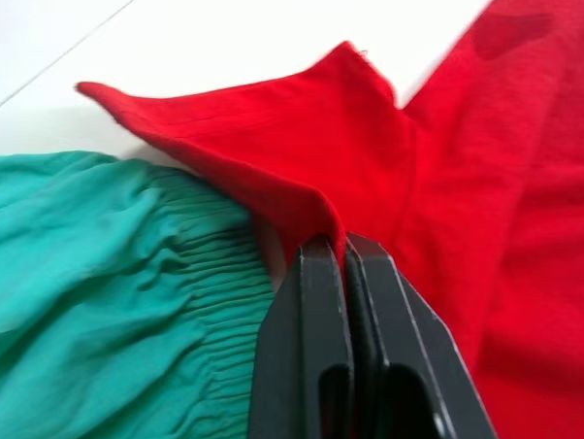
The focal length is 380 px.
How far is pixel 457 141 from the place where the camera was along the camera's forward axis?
0.14 metres

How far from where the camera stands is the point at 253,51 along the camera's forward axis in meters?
0.18

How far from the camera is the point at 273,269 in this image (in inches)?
4.37

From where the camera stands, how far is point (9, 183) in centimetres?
12.0

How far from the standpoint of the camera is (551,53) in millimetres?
169

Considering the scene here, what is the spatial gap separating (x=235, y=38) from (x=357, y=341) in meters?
0.17

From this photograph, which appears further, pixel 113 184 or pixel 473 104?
pixel 473 104

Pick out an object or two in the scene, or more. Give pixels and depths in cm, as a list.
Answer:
- red cloth [303, 165]: 13.3 cm
- shorts [108, 274]: 9.5 cm

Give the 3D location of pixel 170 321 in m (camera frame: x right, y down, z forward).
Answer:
(-0.031, 0.026, 0.098)

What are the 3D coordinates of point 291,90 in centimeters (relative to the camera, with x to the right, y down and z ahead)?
(0.0, -5.3, 15.5)

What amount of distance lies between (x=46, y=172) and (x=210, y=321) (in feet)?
0.25

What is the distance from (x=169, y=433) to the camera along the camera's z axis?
0.284 feet

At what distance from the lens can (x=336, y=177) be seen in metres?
0.13

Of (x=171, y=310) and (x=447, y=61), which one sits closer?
(x=171, y=310)

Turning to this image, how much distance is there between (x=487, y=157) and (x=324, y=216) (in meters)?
0.07

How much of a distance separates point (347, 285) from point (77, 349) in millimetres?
59

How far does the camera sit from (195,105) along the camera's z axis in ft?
0.48
